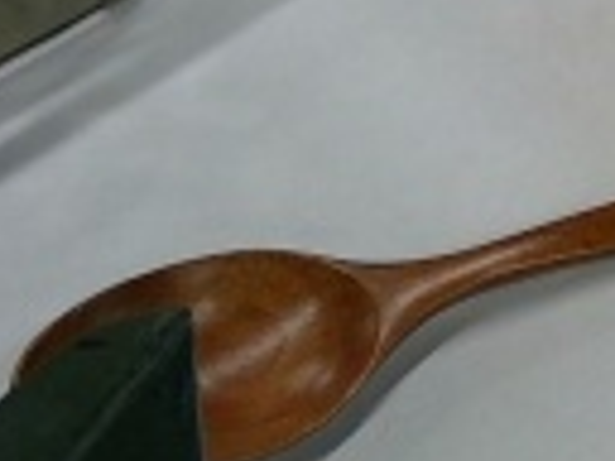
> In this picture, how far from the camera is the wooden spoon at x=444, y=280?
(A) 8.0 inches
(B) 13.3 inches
(A) 8.0 inches
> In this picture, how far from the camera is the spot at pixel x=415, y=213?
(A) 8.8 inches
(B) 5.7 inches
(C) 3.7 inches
(A) 8.8 inches
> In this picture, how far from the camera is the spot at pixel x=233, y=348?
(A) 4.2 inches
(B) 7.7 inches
(B) 7.7 inches
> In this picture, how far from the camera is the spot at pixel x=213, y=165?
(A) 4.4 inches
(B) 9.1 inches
(B) 9.1 inches
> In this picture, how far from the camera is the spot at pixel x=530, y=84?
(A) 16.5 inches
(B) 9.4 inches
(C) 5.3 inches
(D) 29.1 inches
(B) 9.4 inches
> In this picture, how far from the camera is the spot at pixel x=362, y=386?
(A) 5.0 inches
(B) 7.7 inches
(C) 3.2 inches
(B) 7.7 inches
